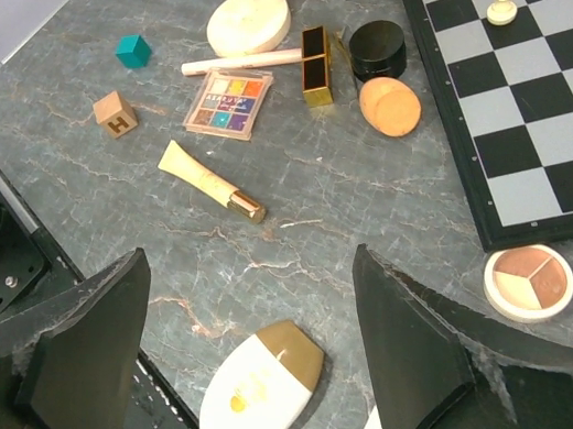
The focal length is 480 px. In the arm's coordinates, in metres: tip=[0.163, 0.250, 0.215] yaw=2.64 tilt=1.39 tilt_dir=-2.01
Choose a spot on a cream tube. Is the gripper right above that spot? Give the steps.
Cream tube: at (177, 163)
Going straight down, the gripper lands at: (356, 367)
Offset right in the picture ≈ -0.140 m
Offset up in the picture ≈ 0.185 m
Picture right, in the arm's axes = (cos(yaw), sin(yaw)) = (cos(2.64), sin(2.64)) = (-0.877, 0.481)
Picture up, in the arm's axes = (-sin(yaw), cos(yaw)) = (-0.481, -0.877)
Move = offset right × picture right + offset up × picture up = -0.140 × (-0.877, 0.481) + 0.185 × (-0.481, -0.877) = (0.034, -0.230) m
Goal = tip + move = (0.163, 0.250) + (0.034, -0.230) = (0.197, 0.020) m
Length of the move = √(0.034² + (-0.230)²) = 0.232 m
Lined up (within 0.02 m)? 0.232 ≥ 0.02, so no
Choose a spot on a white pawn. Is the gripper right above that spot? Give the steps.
White pawn: at (503, 11)
Going straight down, the gripper lands at: (356, 367)
Offset right in the picture ≈ 0.145 m
Offset up in the picture ≈ 0.249 m
Picture right, in the arm's axes = (cos(yaw), sin(yaw)) = (cos(2.64), sin(2.64)) = (-0.877, 0.481)
Picture up, in the arm's axes = (-sin(yaw), cos(yaw)) = (-0.481, -0.877)
Move = offset right × picture right + offset up × picture up = 0.145 × (-0.877, 0.481) + 0.249 × (-0.481, -0.877) = (-0.247, -0.149) m
Goal = tip + move = (0.163, 0.250) + (-0.247, -0.149) = (-0.084, 0.101) m
Length of the move = √((-0.247)² + (-0.149)²) = 0.288 m
Lined up (within 0.02 m)? 0.288 ≥ 0.02, so no
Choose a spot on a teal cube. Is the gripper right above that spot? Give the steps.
Teal cube: at (132, 51)
Going straight down, the gripper lands at: (356, 367)
Offset right in the picture ≈ -0.199 m
Offset up in the picture ≈ 0.333 m
Picture right, in the arm's axes = (cos(yaw), sin(yaw)) = (cos(2.64), sin(2.64)) = (-0.877, 0.481)
Picture up, in the arm's axes = (-sin(yaw), cos(yaw)) = (-0.481, -0.877)
Move = offset right × picture right + offset up × picture up = -0.199 × (-0.877, 0.481) + 0.333 × (-0.481, -0.877) = (0.014, -0.388) m
Goal = tip + move = (0.163, 0.250) + (0.014, -0.388) = (0.177, -0.138) m
Length of the move = √(0.014² + (-0.388)²) = 0.388 m
Lined up (within 0.02 m)? 0.388 ≥ 0.02, so no
